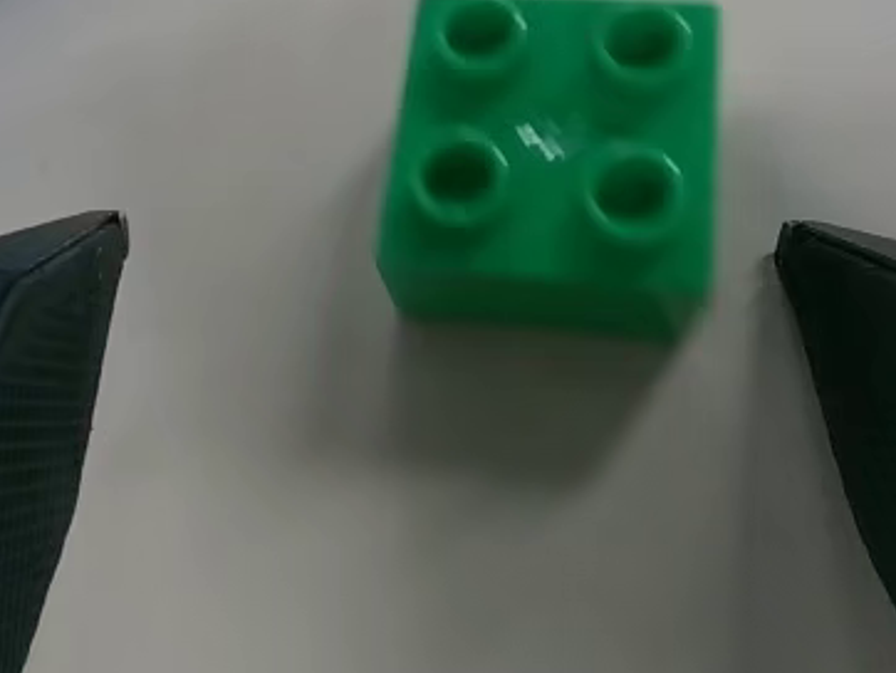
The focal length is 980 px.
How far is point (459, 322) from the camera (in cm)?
10.9
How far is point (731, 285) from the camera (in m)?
0.105
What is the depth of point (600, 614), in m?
0.093
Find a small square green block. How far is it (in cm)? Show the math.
Position in the image: (548, 201)
Edge pixels: (394, 150), (713, 174)
Apparent size = √((713 − 394)² + (174 − 150)²) = 320 px
True size ≈ 3.1 cm
Depth = focal length × true size ÷ apparent size = 980 × 3.1 ÷ 320 = 9.5 cm
